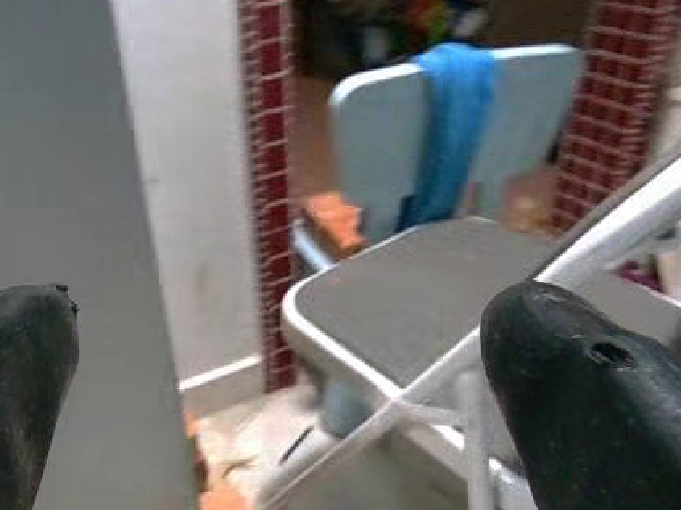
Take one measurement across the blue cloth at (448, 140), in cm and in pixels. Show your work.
True span ≈ 24.7 cm
Opposite edges: (441, 220), (457, 43)
Span in pixels = √((457 − 441)² + (220 − 43)²) = 178 px
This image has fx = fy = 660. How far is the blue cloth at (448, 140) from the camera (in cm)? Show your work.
Depth = focal length × true span / span in pixels = 660 × 24.7 / 178 = 91.6 cm
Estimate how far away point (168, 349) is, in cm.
59.2
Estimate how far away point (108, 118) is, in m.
0.46
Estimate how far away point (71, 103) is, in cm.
44.1
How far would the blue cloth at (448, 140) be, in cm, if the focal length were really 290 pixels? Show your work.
Depth = focal length × true span / span in pixels = 290 × 24.7 / 178 = 40.2 cm
